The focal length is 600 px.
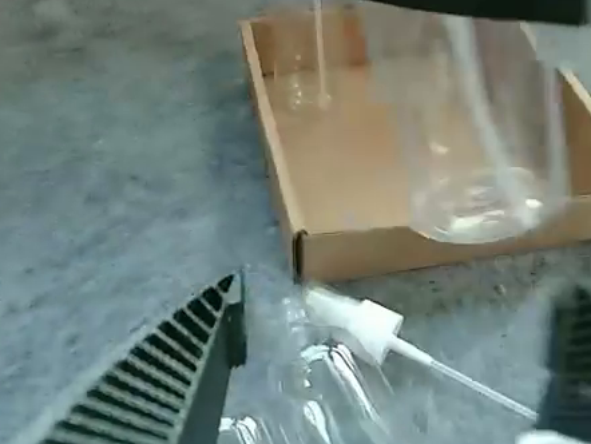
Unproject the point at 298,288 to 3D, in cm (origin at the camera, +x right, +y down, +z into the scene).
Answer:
(0.1, 2.9, 27.1)

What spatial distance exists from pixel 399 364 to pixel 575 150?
0.138 meters

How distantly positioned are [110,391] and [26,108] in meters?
0.294

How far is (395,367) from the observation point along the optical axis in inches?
9.84

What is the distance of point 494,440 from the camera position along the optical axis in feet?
0.766

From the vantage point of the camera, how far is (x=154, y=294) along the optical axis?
0.886 feet

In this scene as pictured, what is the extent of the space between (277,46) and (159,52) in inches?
3.27

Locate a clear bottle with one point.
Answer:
[308, 416]

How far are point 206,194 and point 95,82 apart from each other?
0.378 ft

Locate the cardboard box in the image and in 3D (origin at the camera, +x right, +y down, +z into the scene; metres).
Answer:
(413, 254), at (0.051, 0.014, 0.262)

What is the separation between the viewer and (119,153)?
1.054 ft

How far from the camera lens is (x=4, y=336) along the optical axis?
0.259 metres

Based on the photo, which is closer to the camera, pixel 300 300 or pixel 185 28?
pixel 300 300

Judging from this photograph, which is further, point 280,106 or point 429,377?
point 280,106

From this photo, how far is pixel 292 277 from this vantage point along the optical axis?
27.4 centimetres

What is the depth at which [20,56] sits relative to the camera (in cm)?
37.1

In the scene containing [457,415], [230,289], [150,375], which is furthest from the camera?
[457,415]

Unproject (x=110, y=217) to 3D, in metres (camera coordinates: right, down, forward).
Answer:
(-0.091, -0.002, 0.296)

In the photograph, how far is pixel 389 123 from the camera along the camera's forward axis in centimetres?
33.2
